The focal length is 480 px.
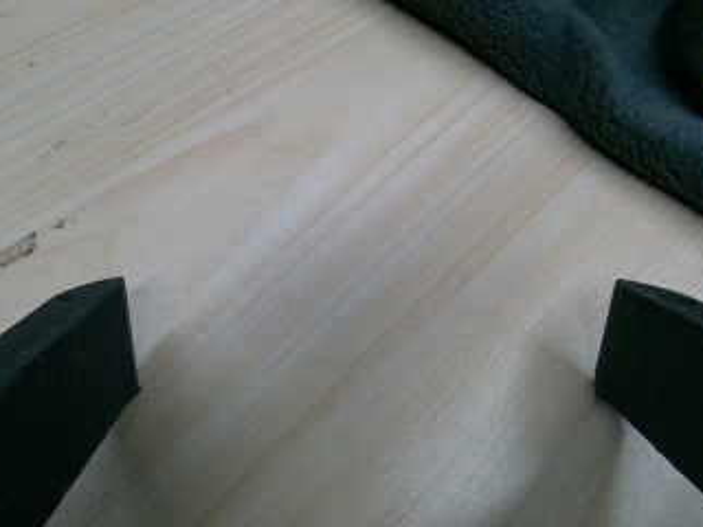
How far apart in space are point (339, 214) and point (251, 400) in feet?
0.15

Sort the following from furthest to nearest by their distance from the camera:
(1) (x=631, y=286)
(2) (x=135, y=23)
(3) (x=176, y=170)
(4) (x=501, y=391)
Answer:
(2) (x=135, y=23)
(3) (x=176, y=170)
(4) (x=501, y=391)
(1) (x=631, y=286)

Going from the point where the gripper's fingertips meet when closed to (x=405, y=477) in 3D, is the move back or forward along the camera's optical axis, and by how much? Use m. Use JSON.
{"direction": "back", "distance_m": 0.024}

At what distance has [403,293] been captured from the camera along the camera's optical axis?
4.16 inches

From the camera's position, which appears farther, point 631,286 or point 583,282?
point 583,282

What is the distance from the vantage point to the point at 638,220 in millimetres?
118

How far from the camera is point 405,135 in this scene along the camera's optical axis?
0.13 metres

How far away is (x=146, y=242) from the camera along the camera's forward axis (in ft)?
0.35

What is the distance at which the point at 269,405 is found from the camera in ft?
0.30

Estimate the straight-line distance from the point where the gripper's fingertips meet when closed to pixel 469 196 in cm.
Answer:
3.5

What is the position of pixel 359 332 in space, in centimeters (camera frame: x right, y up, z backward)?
(0.1, -1.5, -10.1)

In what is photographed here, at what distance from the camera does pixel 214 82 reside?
0.13m

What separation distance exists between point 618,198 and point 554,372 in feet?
0.16

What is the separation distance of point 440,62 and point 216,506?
0.416ft

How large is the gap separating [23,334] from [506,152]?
0.370 feet

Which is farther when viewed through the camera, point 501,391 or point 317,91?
point 317,91

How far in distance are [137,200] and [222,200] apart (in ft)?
0.07

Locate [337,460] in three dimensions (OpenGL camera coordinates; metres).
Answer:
(-0.003, -0.037, -0.089)

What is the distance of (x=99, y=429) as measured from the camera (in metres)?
0.07

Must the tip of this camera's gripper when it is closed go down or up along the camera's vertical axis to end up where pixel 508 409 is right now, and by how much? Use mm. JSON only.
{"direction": "down", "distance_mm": 22}

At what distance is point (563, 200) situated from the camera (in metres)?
0.12

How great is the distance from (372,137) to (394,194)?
1.9 centimetres

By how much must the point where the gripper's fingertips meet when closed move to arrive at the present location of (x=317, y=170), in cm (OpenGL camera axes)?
(-1.2, 3.0, -0.7)

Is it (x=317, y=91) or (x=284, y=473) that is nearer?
(x=284, y=473)

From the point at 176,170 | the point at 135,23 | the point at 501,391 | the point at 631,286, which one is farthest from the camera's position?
the point at 135,23

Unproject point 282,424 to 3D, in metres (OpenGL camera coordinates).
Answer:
(-0.014, -0.031, -0.092)

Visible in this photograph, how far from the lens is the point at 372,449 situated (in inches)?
3.57
